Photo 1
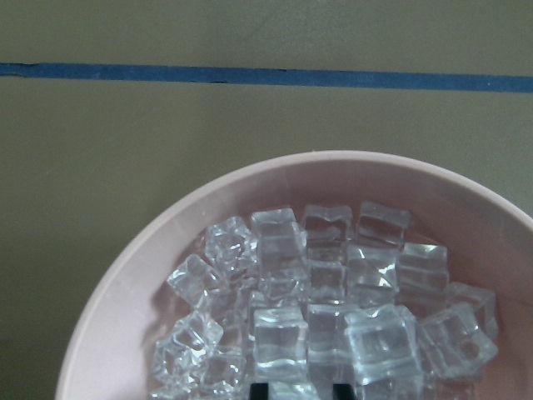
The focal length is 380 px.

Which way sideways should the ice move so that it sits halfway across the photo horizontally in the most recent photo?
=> Left.
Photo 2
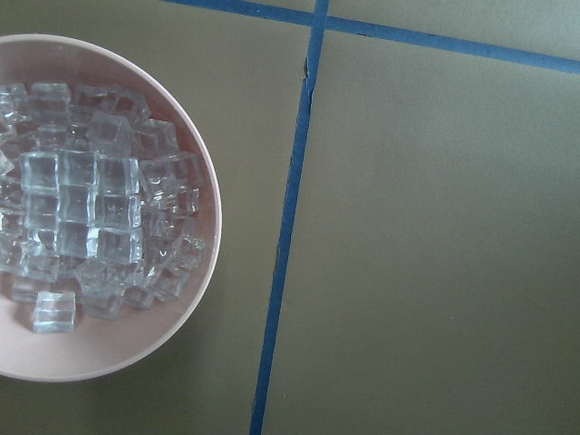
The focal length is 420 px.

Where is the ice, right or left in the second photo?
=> Left.
